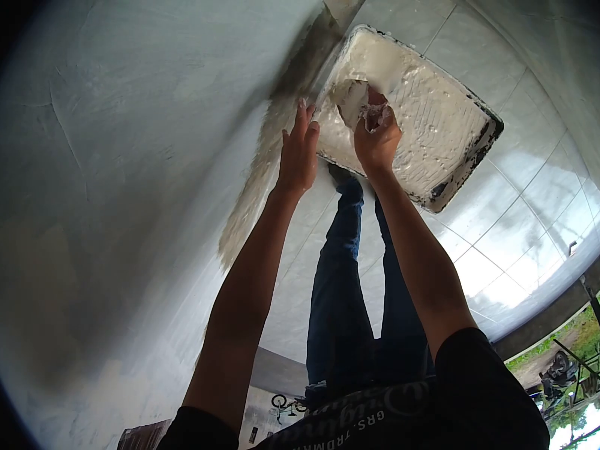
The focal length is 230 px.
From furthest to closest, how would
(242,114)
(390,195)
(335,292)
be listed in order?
(335,292), (242,114), (390,195)

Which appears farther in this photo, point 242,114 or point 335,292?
point 335,292

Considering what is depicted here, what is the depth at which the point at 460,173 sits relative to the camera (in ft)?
1.34

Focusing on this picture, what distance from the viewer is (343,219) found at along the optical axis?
2.697 ft

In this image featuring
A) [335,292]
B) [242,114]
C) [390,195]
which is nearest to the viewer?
[390,195]

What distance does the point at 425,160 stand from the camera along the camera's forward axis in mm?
429

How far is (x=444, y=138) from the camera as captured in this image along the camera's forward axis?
1.270 ft

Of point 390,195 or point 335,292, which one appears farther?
point 335,292

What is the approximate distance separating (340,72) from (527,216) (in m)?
1.24

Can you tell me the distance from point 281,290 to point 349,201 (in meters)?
0.97

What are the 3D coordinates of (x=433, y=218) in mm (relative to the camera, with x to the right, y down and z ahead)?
(632, -32, 962)

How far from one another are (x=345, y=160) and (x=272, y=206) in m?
0.20

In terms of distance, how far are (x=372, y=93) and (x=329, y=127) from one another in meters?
0.13

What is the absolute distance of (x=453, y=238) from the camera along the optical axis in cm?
100.3

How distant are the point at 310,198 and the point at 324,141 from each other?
25.46 inches

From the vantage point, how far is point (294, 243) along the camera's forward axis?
4.205 ft

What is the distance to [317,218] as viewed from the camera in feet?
3.83

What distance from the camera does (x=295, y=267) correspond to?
56.02 inches

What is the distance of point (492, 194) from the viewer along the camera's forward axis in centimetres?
80.0

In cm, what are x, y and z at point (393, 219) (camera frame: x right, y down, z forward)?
(14.4, -0.9, 33.7)

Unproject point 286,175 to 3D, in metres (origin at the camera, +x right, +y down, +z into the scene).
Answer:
(-0.021, -0.076, 0.349)

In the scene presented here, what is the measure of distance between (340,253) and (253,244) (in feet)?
1.27
